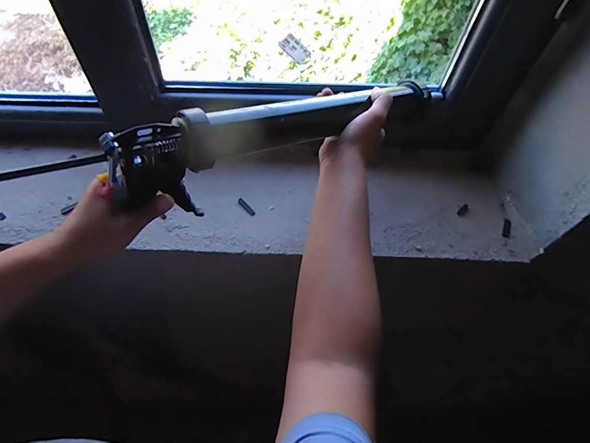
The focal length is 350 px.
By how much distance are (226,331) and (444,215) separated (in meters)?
0.79

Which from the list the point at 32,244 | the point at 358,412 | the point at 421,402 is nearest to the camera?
the point at 358,412

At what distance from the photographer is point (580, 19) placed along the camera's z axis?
0.48 m

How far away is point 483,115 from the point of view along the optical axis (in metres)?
0.64

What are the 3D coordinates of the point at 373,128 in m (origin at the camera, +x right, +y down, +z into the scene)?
(0.099, -0.119, 0.450)

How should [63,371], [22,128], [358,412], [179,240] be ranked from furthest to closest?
[63,371], [22,128], [179,240], [358,412]

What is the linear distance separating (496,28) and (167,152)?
480 millimetres

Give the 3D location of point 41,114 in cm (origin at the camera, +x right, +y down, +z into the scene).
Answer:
(-46.0, -19.3, 60.9)

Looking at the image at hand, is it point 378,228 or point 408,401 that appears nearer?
point 378,228

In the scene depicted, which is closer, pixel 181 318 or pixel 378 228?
pixel 378 228

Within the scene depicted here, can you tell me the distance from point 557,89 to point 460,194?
0.20m

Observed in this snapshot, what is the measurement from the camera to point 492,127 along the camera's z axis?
2.084ft

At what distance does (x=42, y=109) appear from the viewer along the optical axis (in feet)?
1.99

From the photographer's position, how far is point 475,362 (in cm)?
207.8

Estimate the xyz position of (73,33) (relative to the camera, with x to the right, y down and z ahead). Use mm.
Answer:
(-325, -275, 495)

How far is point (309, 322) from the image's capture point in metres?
0.37

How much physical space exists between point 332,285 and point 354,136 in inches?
7.69

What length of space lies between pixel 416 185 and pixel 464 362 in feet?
6.10

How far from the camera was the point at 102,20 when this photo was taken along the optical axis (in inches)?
18.68

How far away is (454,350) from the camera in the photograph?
213.7cm

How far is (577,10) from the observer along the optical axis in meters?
0.48

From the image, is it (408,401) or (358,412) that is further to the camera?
(408,401)

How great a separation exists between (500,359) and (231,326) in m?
1.58
